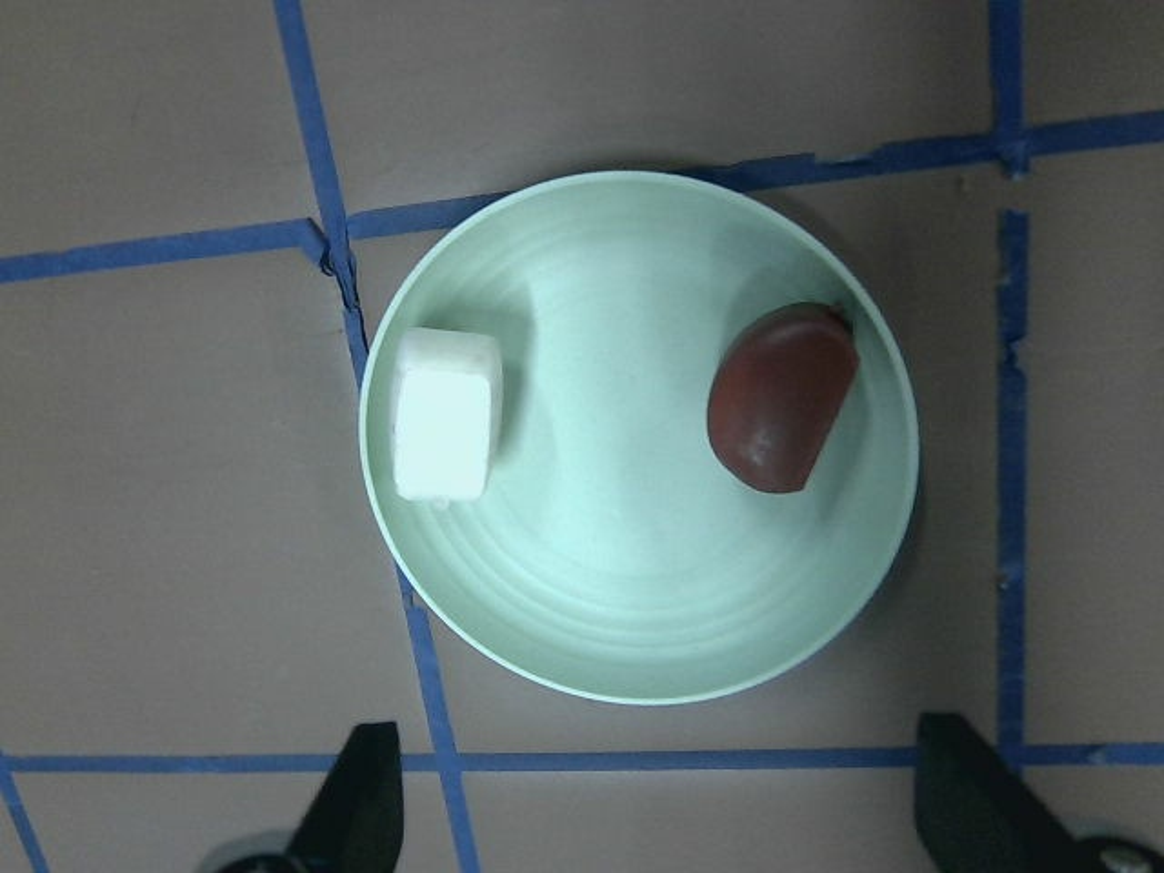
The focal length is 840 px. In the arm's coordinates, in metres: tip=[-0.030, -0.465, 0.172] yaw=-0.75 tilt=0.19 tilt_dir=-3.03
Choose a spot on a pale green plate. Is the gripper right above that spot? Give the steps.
Pale green plate: at (615, 568)
Going straight down, the gripper lands at: (676, 478)
Offset right in the picture ≈ -0.024 m
Offset up in the picture ≈ -0.039 m
Picture right, in the arm's axes = (cos(yaw), sin(yaw)) = (cos(-0.75), sin(-0.75)) = (0.732, -0.682)
Picture up, in the arm's axes = (-sin(yaw), cos(yaw)) = (0.682, 0.732)
Move = offset right * picture right + offset up * picture up = -0.024 * (0.732, -0.682) + (-0.039) * (0.682, 0.732) = (-0.044, -0.012) m
Target = tip + move = (-0.030, -0.465) + (-0.044, -0.012) = (-0.074, -0.477) m
Distance to move = sqrt((-0.044)^2 + (-0.012)^2) = 0.046 m
Lined up (within 0.02 m)? 0.046 >= 0.02, so no
